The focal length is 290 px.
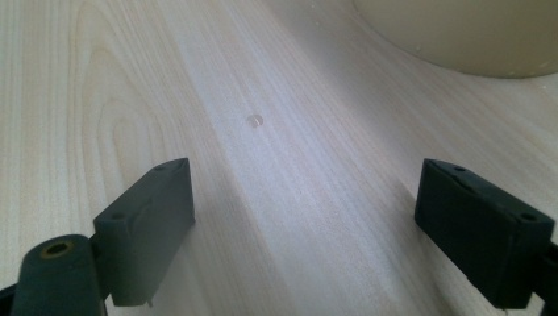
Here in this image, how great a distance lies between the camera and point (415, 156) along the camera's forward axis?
0.376ft

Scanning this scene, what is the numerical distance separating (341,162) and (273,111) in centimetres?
3.7

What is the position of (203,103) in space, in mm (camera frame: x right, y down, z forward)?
(-34, -24, 128)

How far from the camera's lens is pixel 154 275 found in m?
0.065

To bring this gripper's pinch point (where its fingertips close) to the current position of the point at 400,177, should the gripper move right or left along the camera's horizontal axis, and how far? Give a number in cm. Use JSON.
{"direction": "right", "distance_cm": 3.8}

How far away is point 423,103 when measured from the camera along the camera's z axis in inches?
5.02

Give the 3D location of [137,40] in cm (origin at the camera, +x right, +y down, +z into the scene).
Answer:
(-7.4, -6.2, 14.9)

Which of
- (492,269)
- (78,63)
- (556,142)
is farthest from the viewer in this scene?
(78,63)

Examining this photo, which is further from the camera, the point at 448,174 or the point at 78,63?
the point at 78,63

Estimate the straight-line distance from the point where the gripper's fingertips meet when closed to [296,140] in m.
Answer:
0.015

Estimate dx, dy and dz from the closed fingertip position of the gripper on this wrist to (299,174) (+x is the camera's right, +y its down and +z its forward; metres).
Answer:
(-0.001, 0.000, -0.001)

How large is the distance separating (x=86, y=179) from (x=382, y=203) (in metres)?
0.114

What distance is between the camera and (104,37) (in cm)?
15.1

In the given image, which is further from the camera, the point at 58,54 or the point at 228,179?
the point at 58,54

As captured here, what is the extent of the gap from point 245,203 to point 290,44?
88mm

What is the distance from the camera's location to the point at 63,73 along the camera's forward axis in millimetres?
138

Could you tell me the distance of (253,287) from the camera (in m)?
0.092

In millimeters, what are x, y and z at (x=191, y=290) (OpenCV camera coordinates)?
(-28, 43, 92)

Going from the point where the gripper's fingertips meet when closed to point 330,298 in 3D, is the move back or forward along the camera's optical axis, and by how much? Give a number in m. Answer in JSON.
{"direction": "back", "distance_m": 0.022}

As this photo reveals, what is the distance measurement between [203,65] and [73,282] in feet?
0.376

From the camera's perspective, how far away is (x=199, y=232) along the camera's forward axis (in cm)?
10.1

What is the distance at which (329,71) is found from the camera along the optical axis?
13.7 centimetres

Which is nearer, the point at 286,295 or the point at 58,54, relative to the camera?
the point at 286,295

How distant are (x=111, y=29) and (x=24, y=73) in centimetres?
4.6

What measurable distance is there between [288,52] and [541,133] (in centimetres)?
11.6

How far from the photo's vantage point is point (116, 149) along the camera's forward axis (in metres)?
0.117

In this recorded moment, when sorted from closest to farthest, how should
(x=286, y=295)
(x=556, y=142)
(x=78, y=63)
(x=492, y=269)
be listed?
(x=492, y=269)
(x=286, y=295)
(x=556, y=142)
(x=78, y=63)
